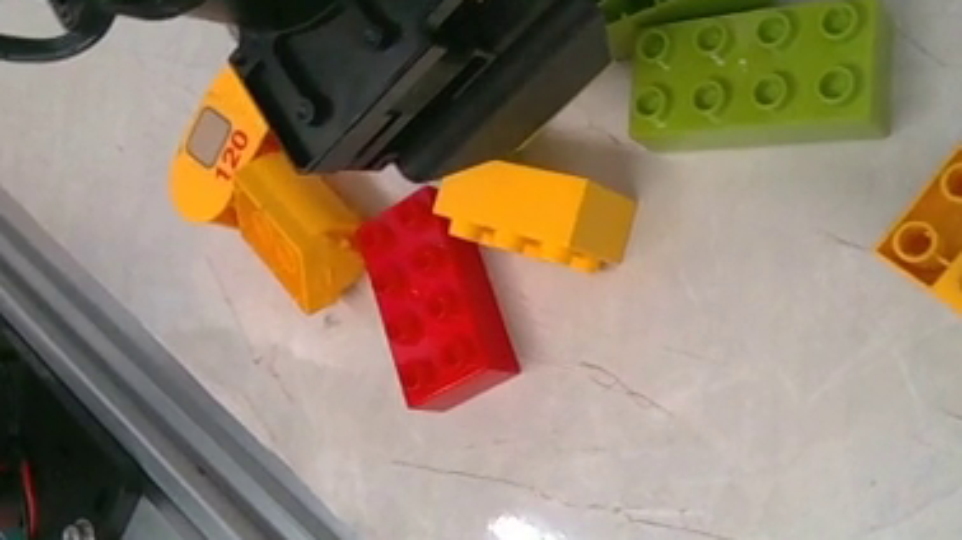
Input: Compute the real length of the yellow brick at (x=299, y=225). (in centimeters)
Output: approximately 5.5 centimetres
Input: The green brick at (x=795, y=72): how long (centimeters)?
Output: approximately 6.5 centimetres
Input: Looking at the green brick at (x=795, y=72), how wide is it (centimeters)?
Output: approximately 3.3 centimetres
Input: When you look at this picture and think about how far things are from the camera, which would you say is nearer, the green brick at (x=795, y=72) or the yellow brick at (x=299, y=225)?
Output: the green brick
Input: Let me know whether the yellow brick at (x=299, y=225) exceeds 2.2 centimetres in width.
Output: yes
